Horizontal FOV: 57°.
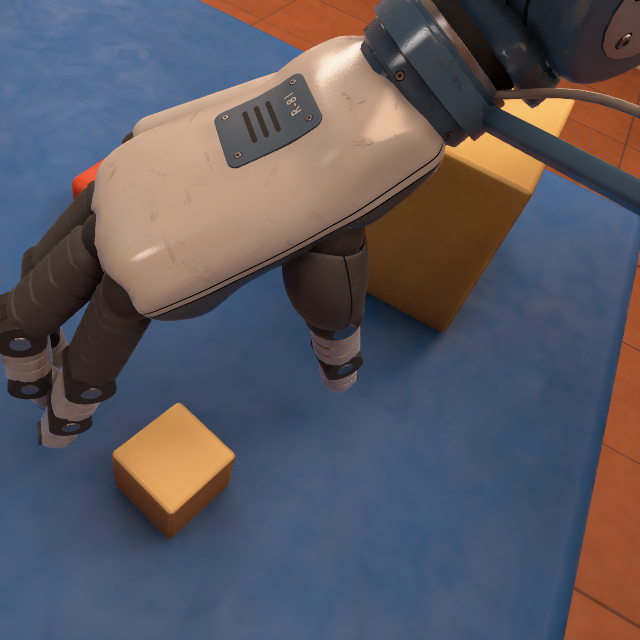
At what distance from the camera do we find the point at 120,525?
1.164 ft

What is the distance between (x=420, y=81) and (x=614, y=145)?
8.740 ft

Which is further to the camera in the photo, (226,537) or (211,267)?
(226,537)

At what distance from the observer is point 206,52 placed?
0.718 meters

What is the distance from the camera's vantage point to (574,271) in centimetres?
60.9

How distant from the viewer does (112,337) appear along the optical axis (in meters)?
0.236

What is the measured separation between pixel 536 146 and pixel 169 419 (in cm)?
25.6

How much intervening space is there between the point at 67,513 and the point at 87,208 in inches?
7.78

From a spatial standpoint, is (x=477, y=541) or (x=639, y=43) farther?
(x=477, y=541)

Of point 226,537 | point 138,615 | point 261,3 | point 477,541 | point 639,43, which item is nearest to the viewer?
point 639,43

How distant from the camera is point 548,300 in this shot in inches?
22.50

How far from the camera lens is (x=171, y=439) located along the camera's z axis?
348 millimetres

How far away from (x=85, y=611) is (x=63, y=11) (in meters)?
0.679

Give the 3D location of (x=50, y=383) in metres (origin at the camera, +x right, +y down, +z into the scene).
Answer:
(-0.139, 0.033, 0.301)

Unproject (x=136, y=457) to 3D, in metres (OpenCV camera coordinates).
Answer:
(-0.106, 0.079, 0.337)

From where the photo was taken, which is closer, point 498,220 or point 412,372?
point 498,220

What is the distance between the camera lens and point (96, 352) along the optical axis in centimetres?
24.3

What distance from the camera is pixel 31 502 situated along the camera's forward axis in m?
0.352

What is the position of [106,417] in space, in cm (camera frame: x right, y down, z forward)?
(-14.5, 6.6, 39.6)

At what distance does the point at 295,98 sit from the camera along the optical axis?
0.740 feet

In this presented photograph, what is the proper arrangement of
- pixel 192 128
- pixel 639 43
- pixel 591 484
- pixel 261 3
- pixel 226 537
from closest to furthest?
pixel 639 43
pixel 192 128
pixel 226 537
pixel 591 484
pixel 261 3

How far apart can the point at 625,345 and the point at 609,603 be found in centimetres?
78.0

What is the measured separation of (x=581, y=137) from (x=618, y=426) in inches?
57.04
